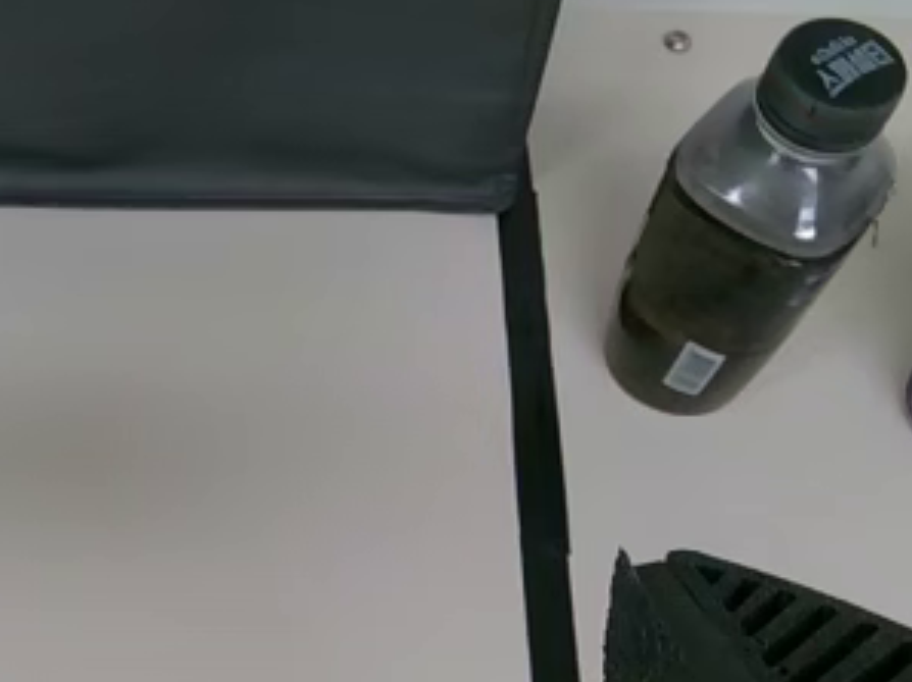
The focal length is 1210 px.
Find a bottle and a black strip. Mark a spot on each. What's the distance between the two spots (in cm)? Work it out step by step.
Bottle: at (778, 178), depth ≈ 38.3 cm
Black strip: at (518, 276), depth ≈ 52.9 cm
Gap across the image ≈ 5.5 cm
Depth gap = 52.9 − 38.3 = 14.6 cm
Distance = √(gap across the image² + depth gap²) = √(5.5² + 14.6²) = 15.6 cm
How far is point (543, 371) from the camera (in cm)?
50.8
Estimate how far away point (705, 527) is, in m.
0.479
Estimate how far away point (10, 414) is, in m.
0.494
